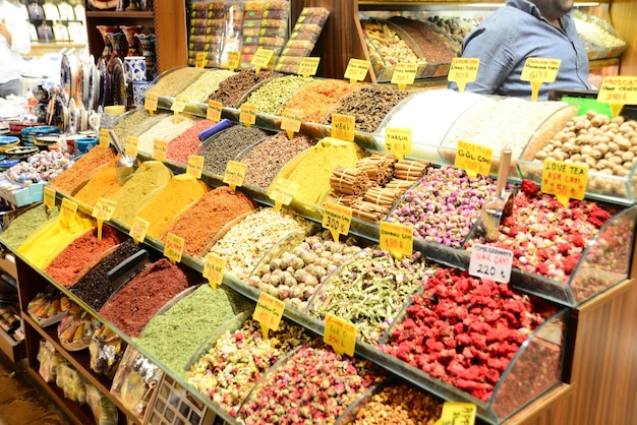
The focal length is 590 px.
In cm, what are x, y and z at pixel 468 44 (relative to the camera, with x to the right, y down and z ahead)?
(72, -81, 286)

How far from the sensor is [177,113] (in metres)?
3.32

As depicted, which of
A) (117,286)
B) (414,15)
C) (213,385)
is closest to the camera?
(213,385)

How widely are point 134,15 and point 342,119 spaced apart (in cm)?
238

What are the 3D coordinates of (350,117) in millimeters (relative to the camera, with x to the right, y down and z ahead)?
(123, -366, 2279)

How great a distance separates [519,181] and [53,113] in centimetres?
370

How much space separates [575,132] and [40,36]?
26.5ft

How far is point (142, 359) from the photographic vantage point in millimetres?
2391

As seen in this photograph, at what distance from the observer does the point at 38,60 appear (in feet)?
24.8

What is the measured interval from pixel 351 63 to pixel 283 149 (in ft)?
2.02

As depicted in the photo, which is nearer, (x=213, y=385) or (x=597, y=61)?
(x=213, y=385)

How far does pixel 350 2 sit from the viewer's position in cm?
300

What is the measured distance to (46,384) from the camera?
10.5ft

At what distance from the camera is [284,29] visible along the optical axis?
3.29 meters

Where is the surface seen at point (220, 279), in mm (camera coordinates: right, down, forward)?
(-353, 239, 2129)

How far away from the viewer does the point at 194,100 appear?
10.6ft

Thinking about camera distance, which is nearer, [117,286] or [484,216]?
[484,216]

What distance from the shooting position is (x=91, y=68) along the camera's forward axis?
411 centimetres

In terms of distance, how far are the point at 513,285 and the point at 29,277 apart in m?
2.69

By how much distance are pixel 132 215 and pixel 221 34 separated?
142cm

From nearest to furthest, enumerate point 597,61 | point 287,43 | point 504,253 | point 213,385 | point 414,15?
point 504,253 → point 213,385 → point 287,43 → point 414,15 → point 597,61

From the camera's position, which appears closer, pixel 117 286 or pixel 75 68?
pixel 117 286

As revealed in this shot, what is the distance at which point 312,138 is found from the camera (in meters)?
2.59
